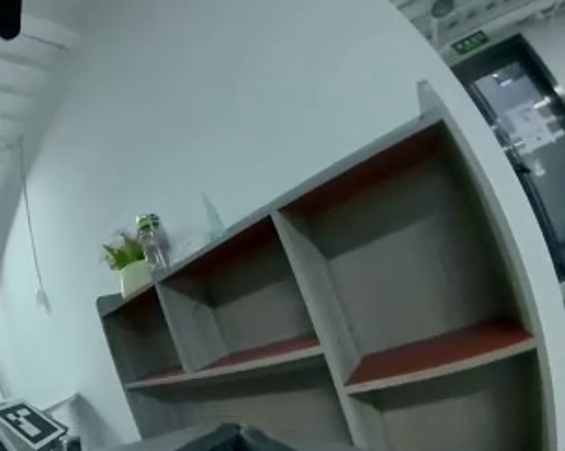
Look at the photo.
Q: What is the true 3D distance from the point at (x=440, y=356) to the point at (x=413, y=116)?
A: 14.2 inches.
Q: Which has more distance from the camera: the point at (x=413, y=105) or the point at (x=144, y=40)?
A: The point at (x=144, y=40).
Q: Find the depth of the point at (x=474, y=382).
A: 14.3 inches.
